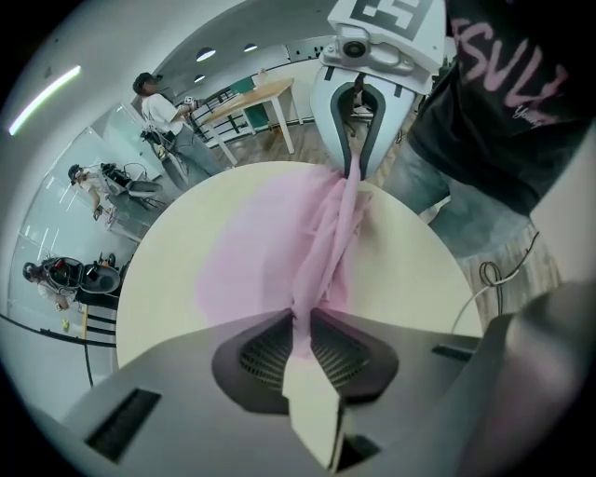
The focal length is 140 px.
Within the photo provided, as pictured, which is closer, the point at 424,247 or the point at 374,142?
the point at 374,142

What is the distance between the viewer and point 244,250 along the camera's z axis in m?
0.223

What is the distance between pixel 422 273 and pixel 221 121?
3422mm

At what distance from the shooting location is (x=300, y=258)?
0.194 m

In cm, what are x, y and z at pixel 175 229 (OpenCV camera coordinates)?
(-34.4, -3.1, 31.7)

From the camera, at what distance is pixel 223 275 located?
214 mm

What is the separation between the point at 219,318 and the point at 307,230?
19.4cm

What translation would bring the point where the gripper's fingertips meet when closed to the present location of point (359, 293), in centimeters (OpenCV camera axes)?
(6.6, 1.0, 4.6)

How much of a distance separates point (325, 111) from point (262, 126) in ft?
9.004

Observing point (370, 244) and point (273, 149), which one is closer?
point (370, 244)

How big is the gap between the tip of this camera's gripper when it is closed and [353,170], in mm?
135

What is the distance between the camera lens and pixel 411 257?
0.523 ft

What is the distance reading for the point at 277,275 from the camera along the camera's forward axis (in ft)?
0.631

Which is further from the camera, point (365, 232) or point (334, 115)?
point (365, 232)

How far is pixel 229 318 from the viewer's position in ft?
0.596

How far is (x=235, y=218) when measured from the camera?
0.260 m

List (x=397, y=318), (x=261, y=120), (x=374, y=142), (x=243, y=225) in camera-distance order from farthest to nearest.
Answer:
1. (x=261, y=120)
2. (x=243, y=225)
3. (x=397, y=318)
4. (x=374, y=142)

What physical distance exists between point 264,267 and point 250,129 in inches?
115.45

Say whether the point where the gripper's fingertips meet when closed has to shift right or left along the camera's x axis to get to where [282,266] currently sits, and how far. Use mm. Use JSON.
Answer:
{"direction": "left", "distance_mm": 31}

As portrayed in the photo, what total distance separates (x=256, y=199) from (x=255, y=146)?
2.182 m

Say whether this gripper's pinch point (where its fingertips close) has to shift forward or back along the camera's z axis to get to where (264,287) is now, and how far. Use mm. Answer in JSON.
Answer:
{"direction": "forward", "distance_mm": 79}

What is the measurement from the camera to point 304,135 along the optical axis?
1669 mm

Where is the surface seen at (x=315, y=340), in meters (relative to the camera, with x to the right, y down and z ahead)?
(0.013, 0.081, 0.100)

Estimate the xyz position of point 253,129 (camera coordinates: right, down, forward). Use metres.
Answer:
(-0.791, -1.952, 2.024)

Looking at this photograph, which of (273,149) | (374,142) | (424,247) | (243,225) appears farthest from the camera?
(273,149)

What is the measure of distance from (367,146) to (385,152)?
1.8 centimetres

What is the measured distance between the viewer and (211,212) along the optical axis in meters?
0.295
